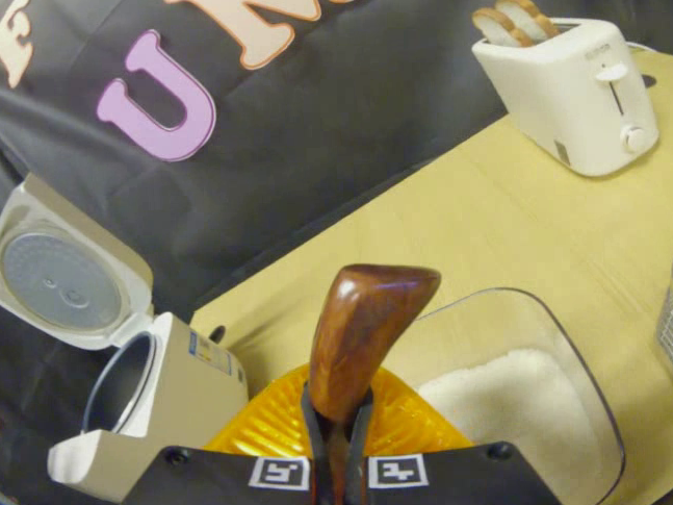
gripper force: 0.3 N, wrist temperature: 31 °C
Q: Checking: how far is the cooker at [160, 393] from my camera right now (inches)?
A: 9.4 inches
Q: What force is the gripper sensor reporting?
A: The gripper force reads 0.3 N.
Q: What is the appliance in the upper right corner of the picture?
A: A white toaster
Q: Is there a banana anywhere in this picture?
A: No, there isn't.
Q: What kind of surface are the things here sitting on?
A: They are on a pale yellow, wood-look tabletop.
